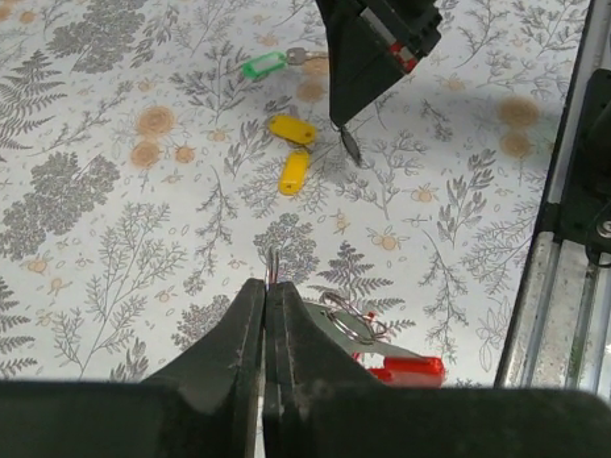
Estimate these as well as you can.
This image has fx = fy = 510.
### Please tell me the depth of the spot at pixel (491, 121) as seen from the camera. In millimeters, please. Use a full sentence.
In camera coordinates, the spot at pixel (491, 121) has a depth of 500 millimeters.

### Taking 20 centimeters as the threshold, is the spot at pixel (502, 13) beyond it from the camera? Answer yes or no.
yes

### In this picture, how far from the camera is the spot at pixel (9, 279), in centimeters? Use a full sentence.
The z-distance from the camera to the spot at pixel (9, 279) is 42.7 centimeters.

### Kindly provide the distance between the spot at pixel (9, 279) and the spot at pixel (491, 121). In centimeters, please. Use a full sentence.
The straight-line distance between the spot at pixel (9, 279) and the spot at pixel (491, 121) is 46.4 centimeters.

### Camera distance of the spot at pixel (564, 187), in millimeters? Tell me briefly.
The spot at pixel (564, 187) sits 459 millimeters from the camera.

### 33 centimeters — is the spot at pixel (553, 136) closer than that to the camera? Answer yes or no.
no

